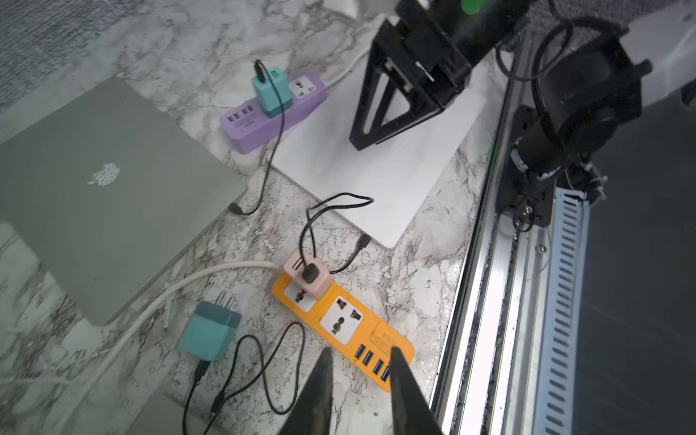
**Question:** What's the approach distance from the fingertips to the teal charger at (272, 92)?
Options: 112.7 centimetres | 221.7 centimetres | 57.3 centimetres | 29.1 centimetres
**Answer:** 29.1 centimetres

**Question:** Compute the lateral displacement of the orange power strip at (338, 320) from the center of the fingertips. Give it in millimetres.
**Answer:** Left: 17 millimetres

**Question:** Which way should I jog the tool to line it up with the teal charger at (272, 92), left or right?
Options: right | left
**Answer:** left

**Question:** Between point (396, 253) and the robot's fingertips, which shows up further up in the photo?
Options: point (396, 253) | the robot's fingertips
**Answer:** point (396, 253)

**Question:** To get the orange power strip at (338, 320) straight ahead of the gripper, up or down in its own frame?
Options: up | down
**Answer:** down

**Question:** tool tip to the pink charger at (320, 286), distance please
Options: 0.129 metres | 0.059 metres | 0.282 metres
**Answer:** 0.129 metres

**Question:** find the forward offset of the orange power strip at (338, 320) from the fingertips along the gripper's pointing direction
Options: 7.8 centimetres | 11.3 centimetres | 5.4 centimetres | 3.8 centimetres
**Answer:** 11.3 centimetres

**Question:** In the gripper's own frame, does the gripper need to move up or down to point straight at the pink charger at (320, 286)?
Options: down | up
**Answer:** down

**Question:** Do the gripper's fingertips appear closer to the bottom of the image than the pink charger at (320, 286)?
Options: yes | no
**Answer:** yes

